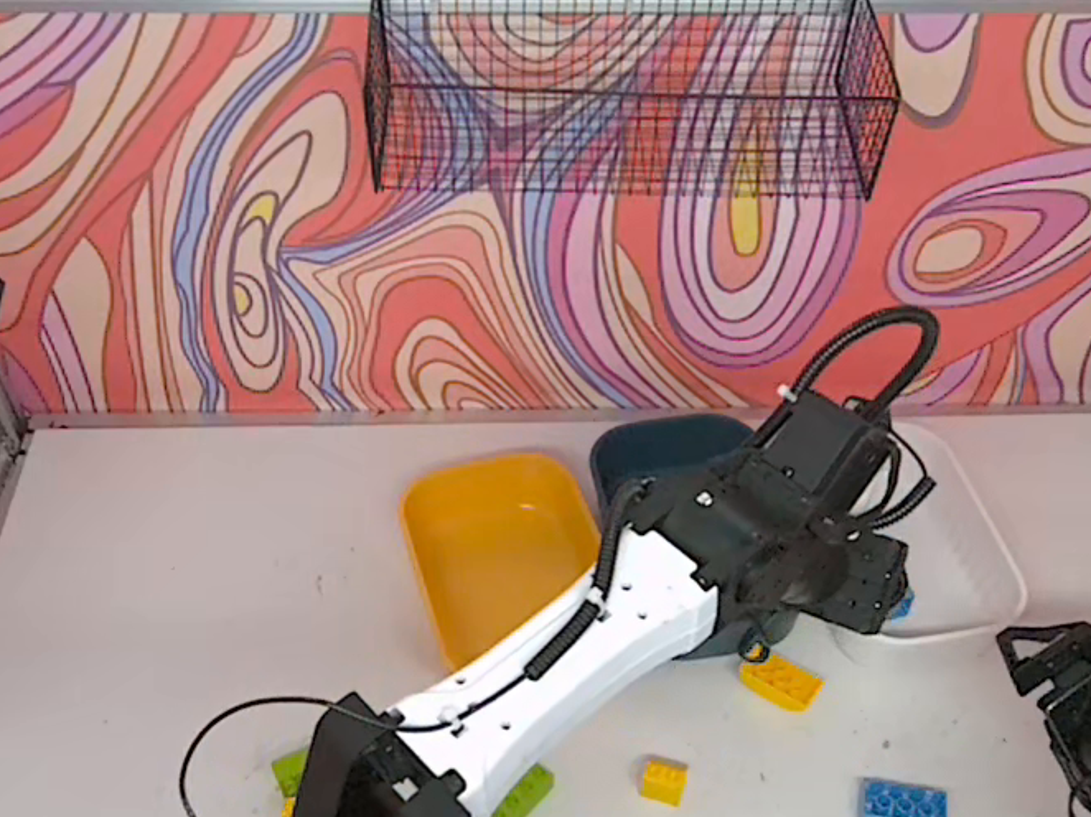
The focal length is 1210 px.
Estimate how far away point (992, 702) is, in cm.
102.4
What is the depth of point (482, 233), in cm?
113.4
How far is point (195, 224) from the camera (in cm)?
112.0
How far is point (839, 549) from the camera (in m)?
0.784
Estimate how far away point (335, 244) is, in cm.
113.5
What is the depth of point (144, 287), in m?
1.167
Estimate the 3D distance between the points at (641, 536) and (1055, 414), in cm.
81.7
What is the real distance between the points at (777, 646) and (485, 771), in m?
0.536
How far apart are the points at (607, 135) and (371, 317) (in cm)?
29.6
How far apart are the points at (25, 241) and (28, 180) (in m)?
0.076
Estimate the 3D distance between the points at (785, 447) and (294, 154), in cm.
58.6
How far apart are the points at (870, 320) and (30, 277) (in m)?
0.824
